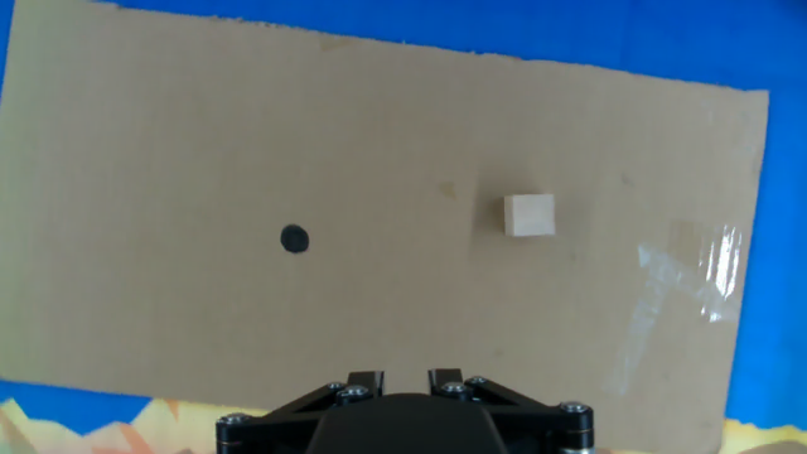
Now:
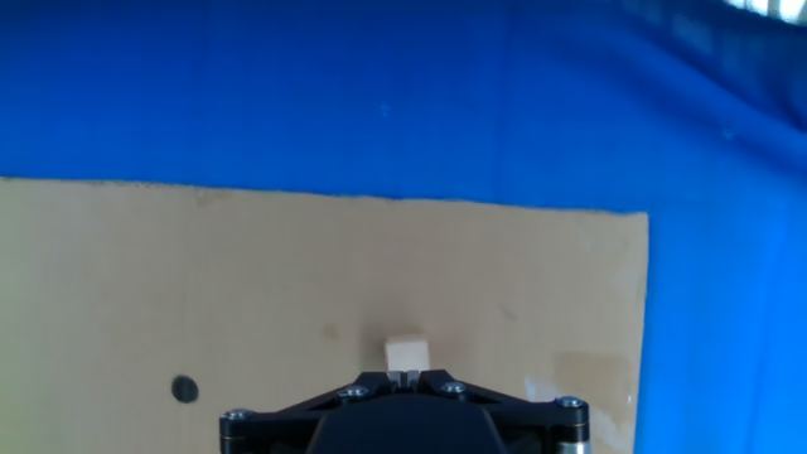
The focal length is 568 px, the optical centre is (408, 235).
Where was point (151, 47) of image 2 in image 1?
out of view
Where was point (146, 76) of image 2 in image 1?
out of view
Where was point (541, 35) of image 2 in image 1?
out of view
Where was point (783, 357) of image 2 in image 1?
out of view
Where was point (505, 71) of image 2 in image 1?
out of view
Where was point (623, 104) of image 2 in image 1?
out of view
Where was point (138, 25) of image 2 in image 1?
out of view
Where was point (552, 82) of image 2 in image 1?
out of view
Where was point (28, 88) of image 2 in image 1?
out of view
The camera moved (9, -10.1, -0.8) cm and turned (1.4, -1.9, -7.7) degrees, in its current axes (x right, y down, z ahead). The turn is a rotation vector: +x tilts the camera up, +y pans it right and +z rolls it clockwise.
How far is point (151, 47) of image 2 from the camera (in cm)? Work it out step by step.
Match in image 1: out of view, so can't triangulate
Depth ≈ 44.5 cm
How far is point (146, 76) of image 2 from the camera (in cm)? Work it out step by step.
Match in image 1: out of view, so can't triangulate
Depth ≈ 44.6 cm
